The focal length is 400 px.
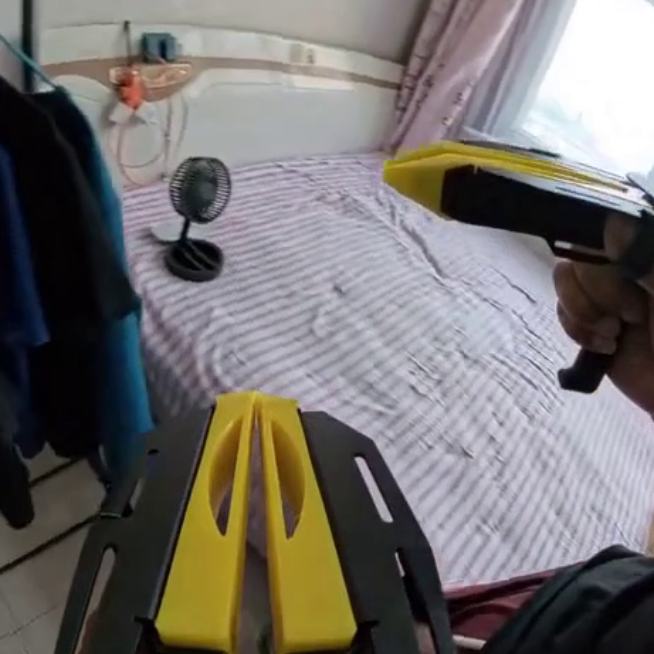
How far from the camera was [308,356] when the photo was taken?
1092 millimetres

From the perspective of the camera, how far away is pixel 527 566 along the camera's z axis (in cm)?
83.4

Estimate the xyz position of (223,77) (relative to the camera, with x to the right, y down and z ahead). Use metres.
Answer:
(-0.361, -1.016, 1.432)

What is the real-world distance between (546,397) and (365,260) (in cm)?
85.6

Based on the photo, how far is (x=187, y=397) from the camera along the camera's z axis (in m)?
0.906

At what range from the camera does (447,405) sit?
1.158 m

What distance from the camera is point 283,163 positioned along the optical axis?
1.962 m

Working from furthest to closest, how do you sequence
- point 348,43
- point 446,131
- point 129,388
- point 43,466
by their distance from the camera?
point 446,131 > point 348,43 > point 43,466 > point 129,388

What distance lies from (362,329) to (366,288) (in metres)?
0.227

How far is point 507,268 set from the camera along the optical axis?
2.078m

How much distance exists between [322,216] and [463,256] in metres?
0.735

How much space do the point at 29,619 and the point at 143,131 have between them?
1.721 metres

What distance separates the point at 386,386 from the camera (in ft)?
3.680

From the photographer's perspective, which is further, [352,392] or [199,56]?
[199,56]

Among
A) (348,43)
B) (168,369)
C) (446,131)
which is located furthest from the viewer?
(446,131)

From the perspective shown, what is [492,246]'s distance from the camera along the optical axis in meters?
2.228

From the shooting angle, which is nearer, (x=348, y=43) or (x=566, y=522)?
(x=566, y=522)

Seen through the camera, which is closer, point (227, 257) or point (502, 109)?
point (227, 257)

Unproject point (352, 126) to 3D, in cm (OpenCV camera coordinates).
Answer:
(18.5, -117.4, 225.9)

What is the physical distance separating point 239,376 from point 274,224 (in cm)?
77.3

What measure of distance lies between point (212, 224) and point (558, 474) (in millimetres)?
1430

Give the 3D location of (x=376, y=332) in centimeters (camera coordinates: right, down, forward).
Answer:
(15.7, 1.4, 127.5)

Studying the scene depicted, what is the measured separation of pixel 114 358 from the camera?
1.670 feet
